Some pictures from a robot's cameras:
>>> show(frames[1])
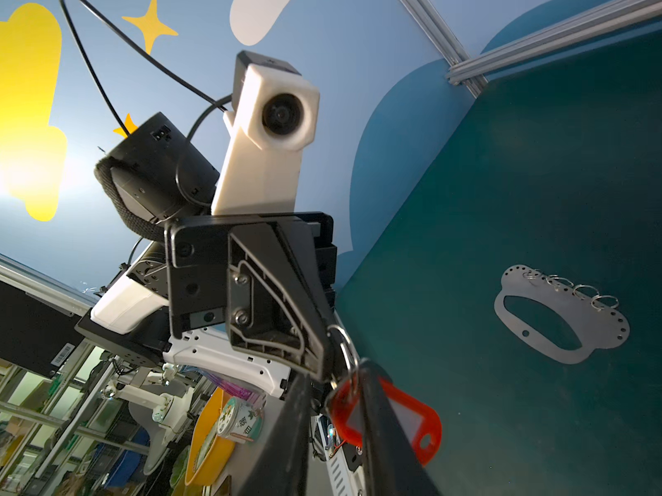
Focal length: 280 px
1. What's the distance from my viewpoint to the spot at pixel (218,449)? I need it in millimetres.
781
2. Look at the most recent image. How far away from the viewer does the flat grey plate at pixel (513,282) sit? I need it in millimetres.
410
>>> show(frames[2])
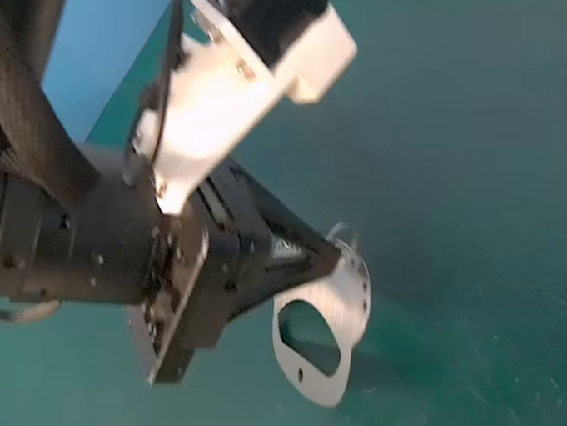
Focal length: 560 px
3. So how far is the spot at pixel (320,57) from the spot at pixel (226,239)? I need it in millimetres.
70
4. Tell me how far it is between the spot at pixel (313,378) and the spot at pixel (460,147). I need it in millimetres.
173
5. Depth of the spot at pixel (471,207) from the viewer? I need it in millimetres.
350
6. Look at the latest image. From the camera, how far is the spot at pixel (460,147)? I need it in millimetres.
378
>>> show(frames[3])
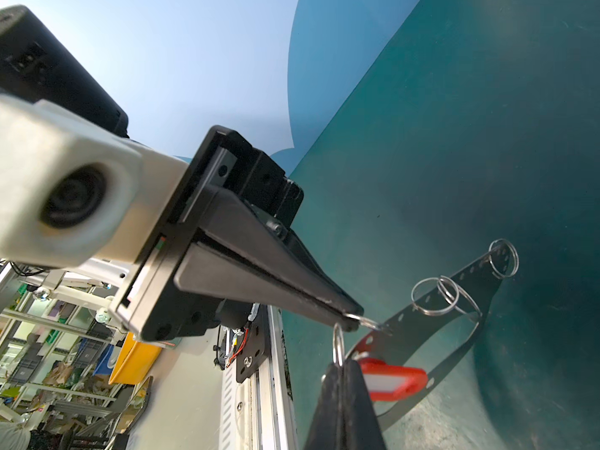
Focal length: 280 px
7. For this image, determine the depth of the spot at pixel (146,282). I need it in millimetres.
139
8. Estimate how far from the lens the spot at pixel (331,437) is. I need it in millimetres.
66
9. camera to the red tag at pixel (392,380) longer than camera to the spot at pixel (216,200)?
No
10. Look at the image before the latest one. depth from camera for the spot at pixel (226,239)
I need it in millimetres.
206
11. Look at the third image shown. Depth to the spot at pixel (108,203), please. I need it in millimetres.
88
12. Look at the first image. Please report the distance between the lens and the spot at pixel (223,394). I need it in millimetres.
939
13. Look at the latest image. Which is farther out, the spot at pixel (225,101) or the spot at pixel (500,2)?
spot at pixel (225,101)
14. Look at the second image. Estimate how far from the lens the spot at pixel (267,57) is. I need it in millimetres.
194
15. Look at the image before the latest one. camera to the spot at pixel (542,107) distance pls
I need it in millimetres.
355
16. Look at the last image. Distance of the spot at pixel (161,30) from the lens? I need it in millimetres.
571
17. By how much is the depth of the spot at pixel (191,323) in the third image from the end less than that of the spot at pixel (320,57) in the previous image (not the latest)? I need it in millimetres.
47
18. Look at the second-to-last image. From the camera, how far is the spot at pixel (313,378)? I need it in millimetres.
353
